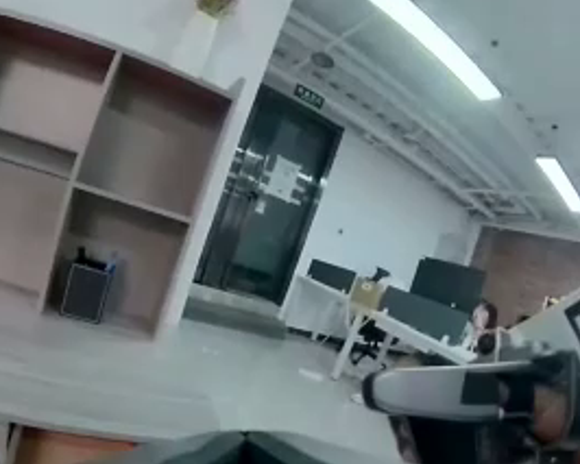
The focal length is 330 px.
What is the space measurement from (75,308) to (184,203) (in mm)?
207

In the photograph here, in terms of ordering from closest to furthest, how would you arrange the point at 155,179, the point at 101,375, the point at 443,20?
the point at 101,375, the point at 155,179, the point at 443,20

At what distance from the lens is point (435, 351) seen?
1.185 meters

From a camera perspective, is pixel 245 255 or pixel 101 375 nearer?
pixel 101 375

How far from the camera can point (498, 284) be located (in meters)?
2.489

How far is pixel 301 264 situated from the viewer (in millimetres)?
2173

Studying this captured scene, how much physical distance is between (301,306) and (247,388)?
1.050 meters

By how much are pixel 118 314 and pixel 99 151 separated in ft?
0.770

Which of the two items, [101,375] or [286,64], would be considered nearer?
[101,375]

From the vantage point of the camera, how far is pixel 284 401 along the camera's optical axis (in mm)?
1169

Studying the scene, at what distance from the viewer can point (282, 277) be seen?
7.174 ft

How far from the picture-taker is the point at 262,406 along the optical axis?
1.083m

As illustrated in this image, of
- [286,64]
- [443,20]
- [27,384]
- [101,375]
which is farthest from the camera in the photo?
[286,64]

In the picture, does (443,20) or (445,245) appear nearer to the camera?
(443,20)

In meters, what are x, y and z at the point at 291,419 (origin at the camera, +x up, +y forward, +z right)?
(-0.659, 1.052, 0.019)

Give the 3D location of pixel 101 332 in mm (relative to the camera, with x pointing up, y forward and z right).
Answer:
(-123, 355, -234)

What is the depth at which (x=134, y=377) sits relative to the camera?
0.287m

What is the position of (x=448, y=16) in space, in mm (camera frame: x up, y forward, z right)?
(826, 1136, 614)

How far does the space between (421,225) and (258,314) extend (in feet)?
4.693

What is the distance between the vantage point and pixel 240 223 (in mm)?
2056

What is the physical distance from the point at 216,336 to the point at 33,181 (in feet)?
4.783

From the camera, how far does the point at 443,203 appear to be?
102.06 inches

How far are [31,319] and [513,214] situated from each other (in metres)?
3.098
